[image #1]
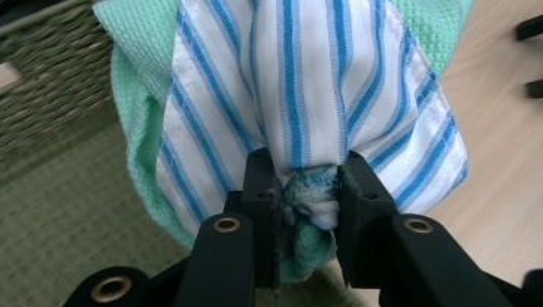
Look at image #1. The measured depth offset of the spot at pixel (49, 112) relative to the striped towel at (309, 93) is nine inches.
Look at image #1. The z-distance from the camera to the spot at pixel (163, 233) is eleven inches.
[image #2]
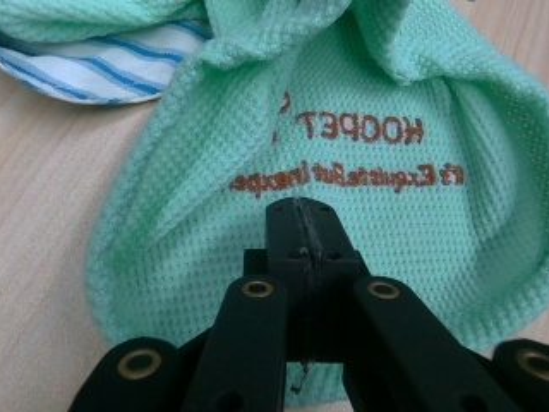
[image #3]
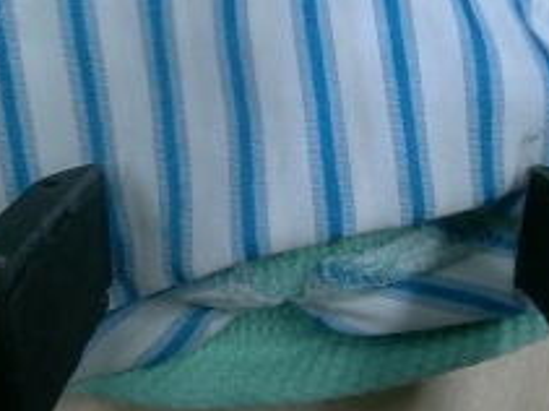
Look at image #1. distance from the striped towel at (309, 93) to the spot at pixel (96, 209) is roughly eleven inches
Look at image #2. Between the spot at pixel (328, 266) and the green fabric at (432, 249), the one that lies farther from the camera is the green fabric at (432, 249).
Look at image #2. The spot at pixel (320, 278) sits three inches from the camera.
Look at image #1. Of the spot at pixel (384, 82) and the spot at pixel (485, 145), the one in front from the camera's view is the spot at pixel (384, 82).
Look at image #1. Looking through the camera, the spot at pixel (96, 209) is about twelve inches away.
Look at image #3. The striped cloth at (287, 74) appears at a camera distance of three inches.
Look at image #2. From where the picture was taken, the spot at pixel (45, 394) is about four inches away.
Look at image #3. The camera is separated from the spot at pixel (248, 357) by four inches.
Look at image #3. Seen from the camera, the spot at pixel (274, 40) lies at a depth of three inches.
